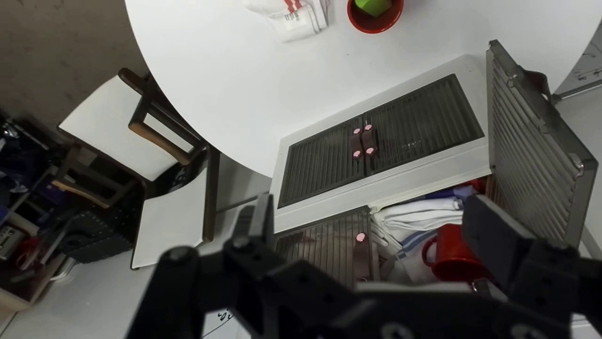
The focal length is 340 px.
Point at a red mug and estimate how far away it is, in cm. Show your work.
Location: (454, 254)
Edges: (437, 233), (465, 281)
Size in the image = √((465 − 437)² + (281 − 233)²) = 56 px
Actual size ≈ 8.6 cm
Depth = focal length × actual size / size in the image = 340 × 8.6 / 56 = 52.2 cm
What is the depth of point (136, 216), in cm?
177.7
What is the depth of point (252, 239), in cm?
11.7
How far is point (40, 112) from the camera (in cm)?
214.4
